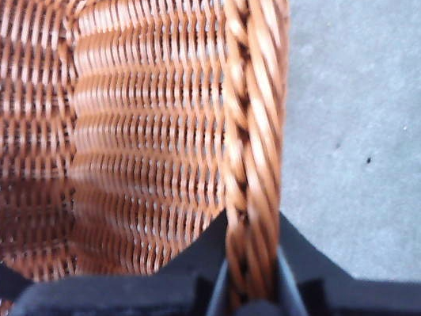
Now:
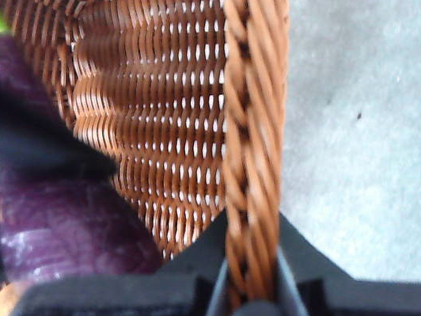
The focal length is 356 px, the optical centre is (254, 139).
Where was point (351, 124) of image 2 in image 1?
[361, 168]
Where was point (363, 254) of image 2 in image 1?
hidden
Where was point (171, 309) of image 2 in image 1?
on the gripper
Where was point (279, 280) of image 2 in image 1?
on the gripper
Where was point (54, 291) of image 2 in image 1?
on the gripper
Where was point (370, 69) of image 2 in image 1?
[378, 117]
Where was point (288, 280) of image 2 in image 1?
on the gripper
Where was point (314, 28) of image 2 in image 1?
[321, 75]
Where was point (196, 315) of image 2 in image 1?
on the gripper
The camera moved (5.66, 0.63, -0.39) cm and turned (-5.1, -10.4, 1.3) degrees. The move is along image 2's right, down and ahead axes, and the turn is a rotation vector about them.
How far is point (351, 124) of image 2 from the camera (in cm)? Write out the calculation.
Same point in image 1: (361, 168)
Lens distortion: small
Corrected for the turn = (361, 168) rotated by (5.1, 10.4, -1.3) degrees = (436, 134)
Disparity in x = 436 - 351 = 85 px
Pixels from centre = 436 - 254 = 182 px
Depth = (focal length * move right - pixels from centre * move ahead) / disparity = (356 * 5.66 - 182 * (-0.39)) / 85 = (2014.96 - (-70.98)) / 85 = 2085.94 / 85 = 24.5 cm
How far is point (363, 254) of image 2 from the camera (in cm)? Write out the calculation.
Same point in image 1: hidden, so can't triangulate
Depth by eye ~ 23.2 cm
